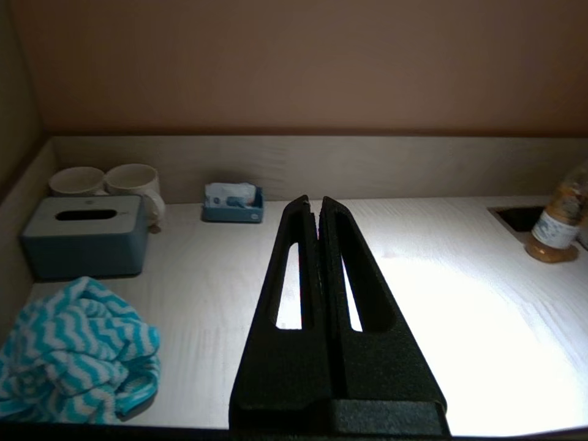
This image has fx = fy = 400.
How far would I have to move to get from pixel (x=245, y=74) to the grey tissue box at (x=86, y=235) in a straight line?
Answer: It comes to 37.2 centimeters.
